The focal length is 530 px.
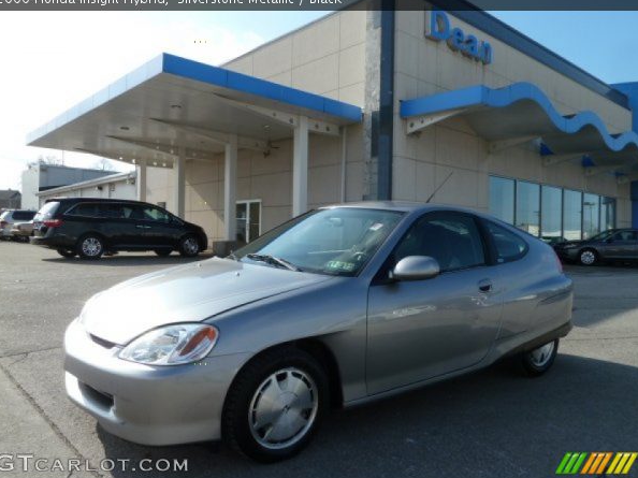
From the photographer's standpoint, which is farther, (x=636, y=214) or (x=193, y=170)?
(x=636, y=214)

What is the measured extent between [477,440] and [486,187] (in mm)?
16472

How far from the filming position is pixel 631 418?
3.76 metres

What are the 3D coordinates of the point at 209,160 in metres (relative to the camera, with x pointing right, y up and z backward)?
(-4.67, 3.36, -22.63)

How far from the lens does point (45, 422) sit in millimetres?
3460

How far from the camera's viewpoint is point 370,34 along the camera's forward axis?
1547 cm

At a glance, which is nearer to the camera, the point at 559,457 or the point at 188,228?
the point at 559,457

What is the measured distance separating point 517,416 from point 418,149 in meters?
13.0

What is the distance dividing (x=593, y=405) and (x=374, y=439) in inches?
74.4

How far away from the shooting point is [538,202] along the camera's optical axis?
71.3 ft

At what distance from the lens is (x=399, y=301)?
11.0ft

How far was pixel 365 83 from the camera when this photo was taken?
15.6 meters

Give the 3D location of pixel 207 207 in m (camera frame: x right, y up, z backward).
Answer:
(-4.80, 1.34, -22.78)

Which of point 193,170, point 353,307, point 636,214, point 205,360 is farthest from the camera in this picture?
point 636,214

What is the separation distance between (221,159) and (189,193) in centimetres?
299

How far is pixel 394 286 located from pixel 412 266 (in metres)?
0.18

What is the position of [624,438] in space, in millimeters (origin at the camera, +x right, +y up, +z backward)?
(2002, -1309, -3414)

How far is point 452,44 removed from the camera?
17.1 meters

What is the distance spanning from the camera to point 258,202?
19.5 m

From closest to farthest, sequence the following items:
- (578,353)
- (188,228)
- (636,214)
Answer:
(578,353)
(188,228)
(636,214)

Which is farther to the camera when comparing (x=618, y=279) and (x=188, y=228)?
(x=188, y=228)

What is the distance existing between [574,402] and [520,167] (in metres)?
18.0

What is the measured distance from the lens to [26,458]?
3004 millimetres
